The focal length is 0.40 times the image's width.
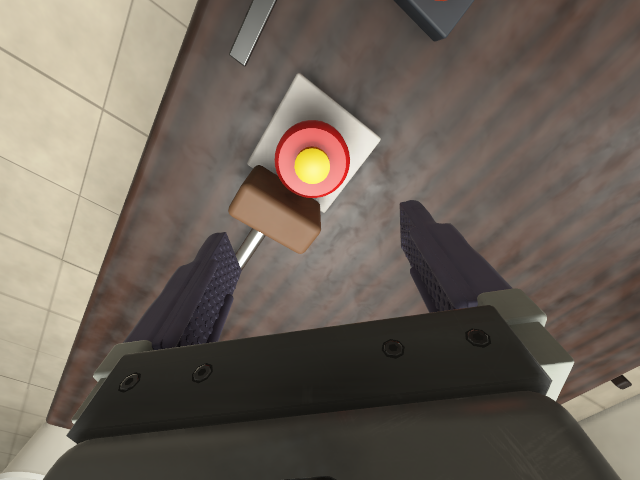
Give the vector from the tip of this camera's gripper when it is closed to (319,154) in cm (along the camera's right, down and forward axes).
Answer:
(0.2, -8.3, 11.1)

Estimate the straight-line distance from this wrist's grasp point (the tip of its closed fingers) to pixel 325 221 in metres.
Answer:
0.244

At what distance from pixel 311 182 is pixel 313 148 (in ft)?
0.111

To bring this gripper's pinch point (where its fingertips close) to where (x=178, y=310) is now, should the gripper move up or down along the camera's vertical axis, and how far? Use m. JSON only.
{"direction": "down", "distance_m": 0.026}

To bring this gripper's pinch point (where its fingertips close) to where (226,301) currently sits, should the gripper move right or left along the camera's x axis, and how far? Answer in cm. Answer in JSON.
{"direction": "left", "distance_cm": 4.3}

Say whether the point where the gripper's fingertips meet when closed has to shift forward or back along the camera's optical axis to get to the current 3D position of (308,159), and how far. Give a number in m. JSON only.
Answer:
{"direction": "forward", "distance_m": 0.112}

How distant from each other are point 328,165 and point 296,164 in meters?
0.032

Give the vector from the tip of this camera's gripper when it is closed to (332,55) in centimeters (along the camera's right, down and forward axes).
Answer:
(1.6, -20.0, 14.0)

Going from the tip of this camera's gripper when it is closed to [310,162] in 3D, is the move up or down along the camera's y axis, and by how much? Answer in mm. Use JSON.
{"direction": "up", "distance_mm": 76}

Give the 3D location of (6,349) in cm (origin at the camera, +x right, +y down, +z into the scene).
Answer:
(-188.0, 65.7, 162.2)

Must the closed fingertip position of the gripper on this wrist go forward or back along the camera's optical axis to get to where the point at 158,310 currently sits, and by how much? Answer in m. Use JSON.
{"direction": "back", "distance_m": 0.055}

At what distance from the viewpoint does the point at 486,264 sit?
0.294ft

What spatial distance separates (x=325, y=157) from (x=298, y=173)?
0.031 metres

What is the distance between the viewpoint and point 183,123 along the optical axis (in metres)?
0.326

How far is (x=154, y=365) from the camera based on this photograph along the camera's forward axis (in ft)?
0.216

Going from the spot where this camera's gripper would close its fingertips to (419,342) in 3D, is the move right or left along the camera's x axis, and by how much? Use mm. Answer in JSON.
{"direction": "right", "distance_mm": 24}

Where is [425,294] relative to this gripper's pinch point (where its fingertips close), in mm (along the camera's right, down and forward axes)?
(47, 24, -39)

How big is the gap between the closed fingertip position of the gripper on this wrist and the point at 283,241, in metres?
0.158

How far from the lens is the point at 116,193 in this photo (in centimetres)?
114.0

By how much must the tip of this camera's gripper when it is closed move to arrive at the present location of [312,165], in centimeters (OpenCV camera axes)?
(-0.5, -7.3, 11.5)
